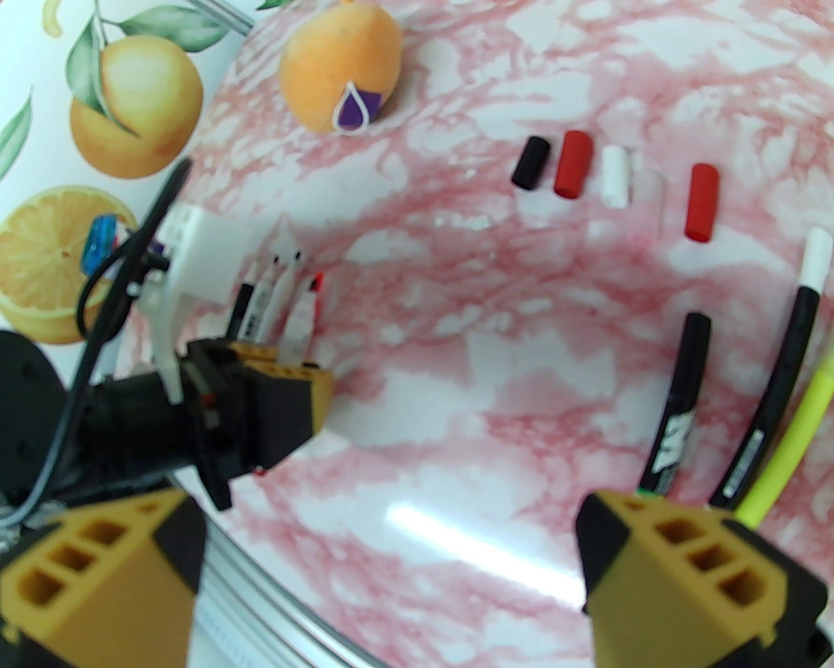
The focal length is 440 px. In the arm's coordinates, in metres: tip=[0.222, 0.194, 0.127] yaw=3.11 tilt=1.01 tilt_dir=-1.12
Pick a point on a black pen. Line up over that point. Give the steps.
Black pen: at (685, 388)
Spot straight below the gripper: (553, 493)
Gap right in the image ≈ 0.069 m
Gap up in the image ≈ 0.037 m
Image right, in the arm's axes = (cos(yaw), sin(yaw)) = (cos(3.11), sin(3.11)) = (-1.000, 0.032)
Image up, in the arm's axes = (-sin(yaw), cos(yaw)) = (-0.032, -1.000)
Move = gap right × image right + gap up × image up = 0.069 × (-1.000, 0.032) + 0.037 × (-0.032, -1.000) = (-0.070, -0.035) m
Target = tip + move = (0.222, 0.194) + (-0.070, -0.035) = (0.152, 0.159) m
Length of the move = √((-0.070)² + (-0.035)²) = 0.078 m
Lined up to begin with (within 0.02 m)? 0.078 ≥ 0.02, so no
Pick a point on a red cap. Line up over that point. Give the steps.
Red cap: at (577, 147)
Spot straight below the gripper: (553, 493)
Gap right in the image ≈ 0.046 m
Gap up in the image ≈ 0.171 m
Image right, in the arm's axes = (cos(yaw), sin(yaw)) = (cos(3.11), sin(3.11)) = (-1.000, 0.032)
Image up, in the arm's axes = (-sin(yaw), cos(yaw)) = (-0.032, -1.000)
Move = gap right × image right + gap up × image up = 0.046 × (-1.000, 0.032) + 0.171 × (-0.032, -1.000) = (-0.051, -0.170) m
Target = tip + move = (0.222, 0.194) + (-0.051, -0.170) = (0.171, 0.024) m
Length of the move = √((-0.051)² + (-0.170)²) = 0.177 m
Lined up to begin with (within 0.02 m)? 0.177 ≥ 0.02, so no
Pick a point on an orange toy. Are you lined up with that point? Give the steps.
Orange toy: at (340, 61)
Spot straight below the gripper: (553, 493)
Gap right in the image ≈ -0.074 m
Gap up in the image ≈ 0.268 m
Image right, in the arm's axes = (cos(yaw), sin(yaw)) = (cos(3.11), sin(3.11)) = (-1.000, 0.032)
Image up, in the arm's axes = (-sin(yaw), cos(yaw)) = (-0.032, -1.000)
Move = gap right × image right + gap up × image up = -0.074 × (-1.000, 0.032) + 0.268 × (-0.032, -1.000) = (0.065, -0.270) m
Target = tip + move = (0.222, 0.194) + (0.065, -0.270) = (0.287, -0.076) m
Length of the move = √(0.065² + (-0.270)²) = 0.278 m
Lined up (within 0.02 m)? 0.278 ≥ 0.02, so no
